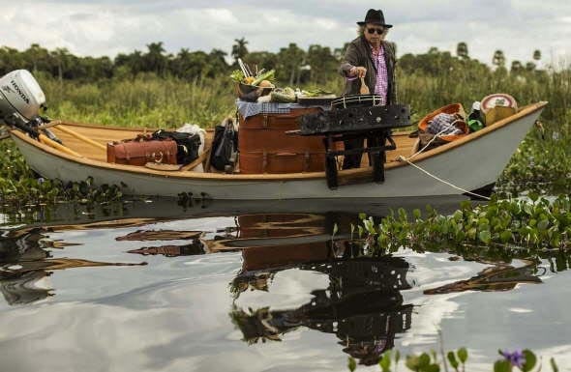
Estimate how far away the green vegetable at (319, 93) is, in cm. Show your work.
Edge pixels: (301, 93), (333, 93)
Physical size ~ 35.8 cm
Size in pixels = 333 - 301 = 32 px
Focal length ~ 840 px
Depth = focal length * physical size / size in pixels = 840 * 35.8 / 32 = 939.7 cm
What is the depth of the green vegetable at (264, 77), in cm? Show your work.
Edge pixels: (250, 83), (274, 75)
Physical size ~ 28.2 cm
Size in pixels = sqrt((274 - 250)**2 + (83 - 75)**2) = 25 px
Depth = focal length * physical size / size in pixels = 840 * 28.2 / 25 = 947.5 cm
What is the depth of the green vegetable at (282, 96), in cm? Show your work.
Edge pixels: (270, 96), (294, 94)
Physical size ~ 26.5 cm
Size in pixels = sqrt((294 - 270)**2 + (96 - 94)**2) = 24 px
Depth = focal length * physical size / size in pixels = 840 * 26.5 / 24 = 927.5 cm
